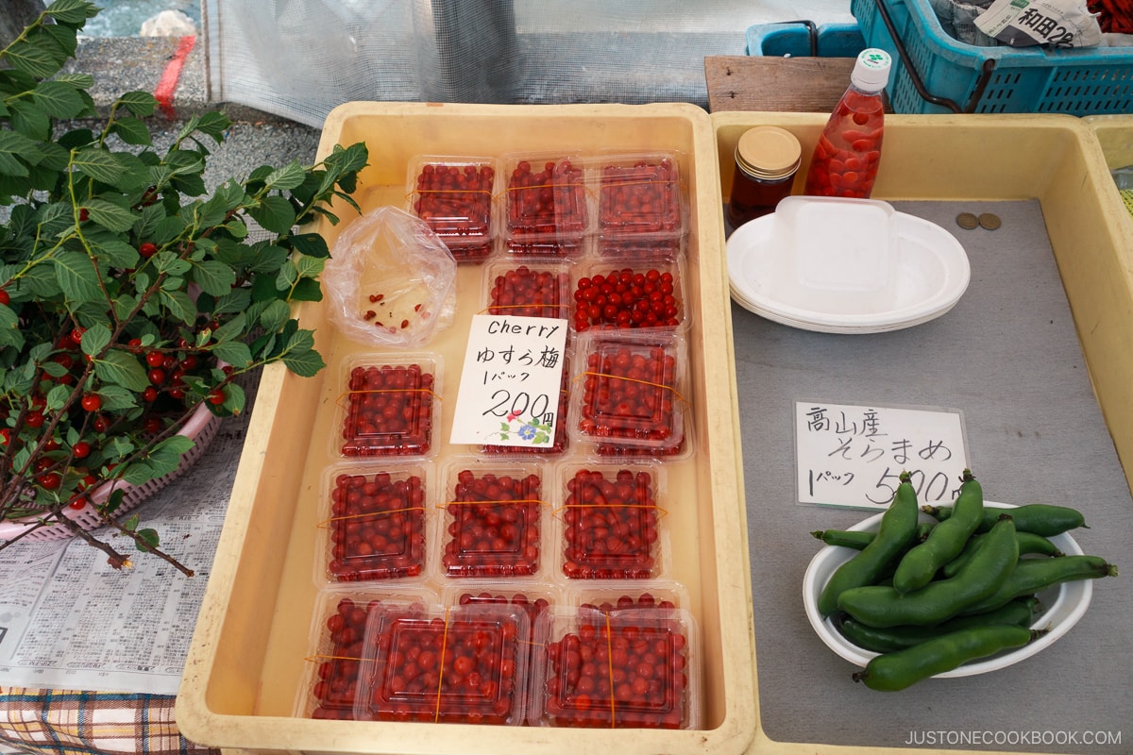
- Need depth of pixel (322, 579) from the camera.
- Pixel (322, 579) sits about 86.6 cm away.
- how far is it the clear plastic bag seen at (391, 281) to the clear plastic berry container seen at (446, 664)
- Roughly 43.5 cm.
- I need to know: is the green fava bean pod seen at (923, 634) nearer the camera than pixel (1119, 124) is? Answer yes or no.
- Yes.
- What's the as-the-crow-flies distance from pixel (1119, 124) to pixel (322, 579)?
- About 90.2 cm apart.
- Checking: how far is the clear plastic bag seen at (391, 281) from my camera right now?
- I'd say 105.1 cm.
